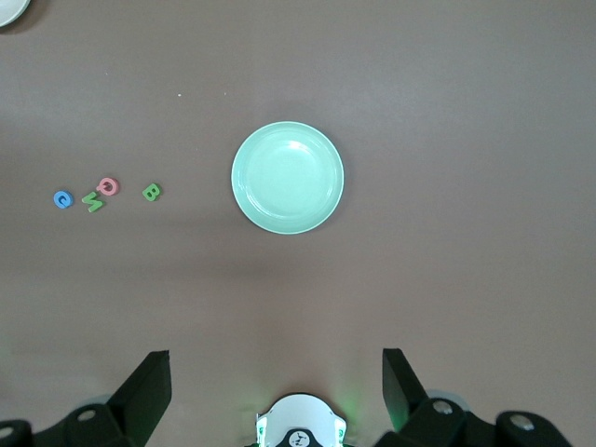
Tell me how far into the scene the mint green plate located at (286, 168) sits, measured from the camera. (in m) Depth: 0.653 m.
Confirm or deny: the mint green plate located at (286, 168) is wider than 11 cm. yes
